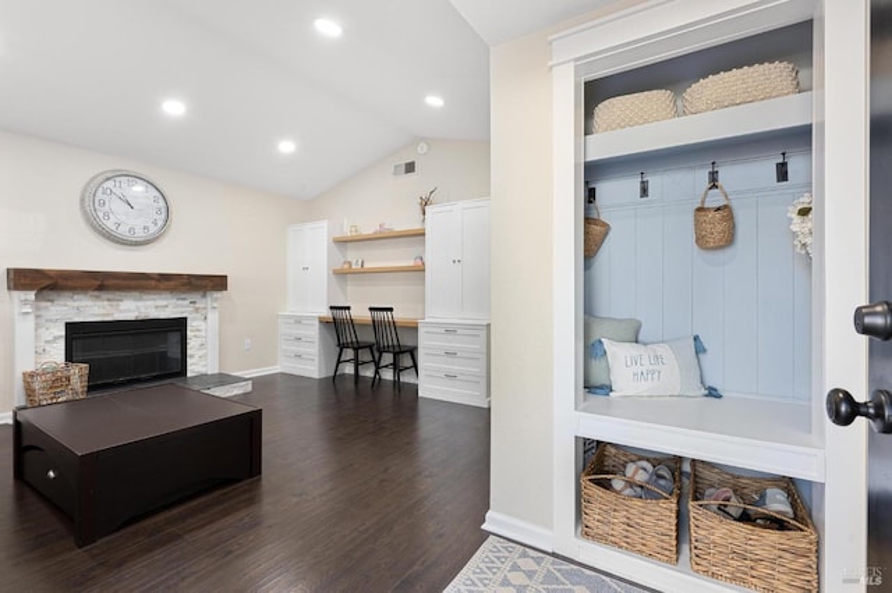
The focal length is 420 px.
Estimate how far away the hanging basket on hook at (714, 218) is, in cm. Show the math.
Opposite edges: (715, 181), (715, 250)
True span parallel to the image plane ≈ 31.0 cm
Span in pixels = 250 - 181 = 69 px
Distance from the camera = focal length × true span / span in pixels = 420 × 31.0 / 69 = 188.7 cm
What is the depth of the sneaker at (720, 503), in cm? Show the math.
Opposite edges: (704, 491), (743, 511)
True span parallel to the image plane ≈ 17.9 cm
Span in pixels = √((743 - 704)² + (511 - 491)²) = 44 px
Distance from the camera = focal length × true span / span in pixels = 420 × 17.9 / 44 = 170.9 cm
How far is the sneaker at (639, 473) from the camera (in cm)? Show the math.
Opposite edges: (624, 471), (653, 471)
True span parallel to the image plane ≈ 13.1 cm
Span in pixels = 653 - 624 = 29 px
Distance from the camera = focal length × true span / span in pixels = 420 × 13.1 / 29 = 189.7 cm
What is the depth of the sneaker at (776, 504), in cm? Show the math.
Opposite edges: (754, 503), (794, 515)
True span parallel to the image plane ≈ 16.2 cm
Span in pixels = √((794 - 754)² + (515 - 503)²) = 42 px
Distance from the camera = focal length × true span / span in pixels = 420 × 16.2 / 42 = 162.0 cm
